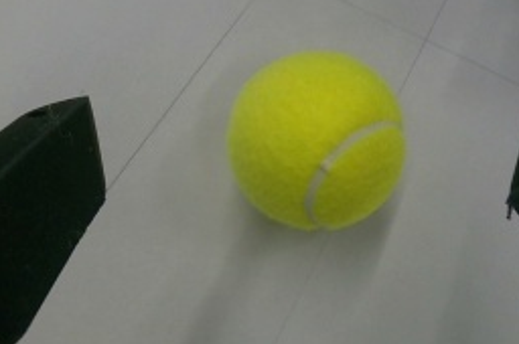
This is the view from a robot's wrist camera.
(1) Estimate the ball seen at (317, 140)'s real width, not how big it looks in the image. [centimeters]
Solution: About 6.1 cm
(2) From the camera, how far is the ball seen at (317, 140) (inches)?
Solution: About 5.4 in
